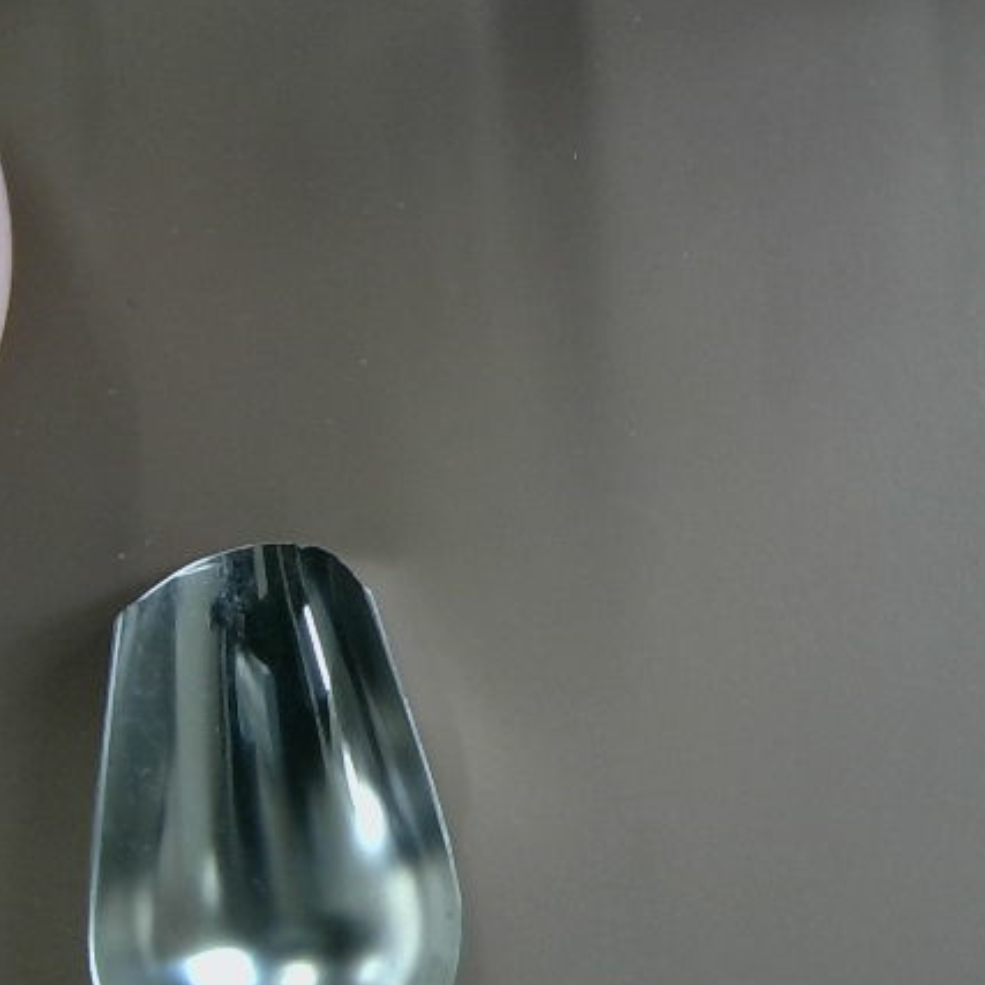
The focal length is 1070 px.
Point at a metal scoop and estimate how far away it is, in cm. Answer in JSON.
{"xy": [277, 893], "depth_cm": 29.0}
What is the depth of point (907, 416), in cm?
31.1
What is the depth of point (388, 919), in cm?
29.1
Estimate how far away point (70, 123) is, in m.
0.297
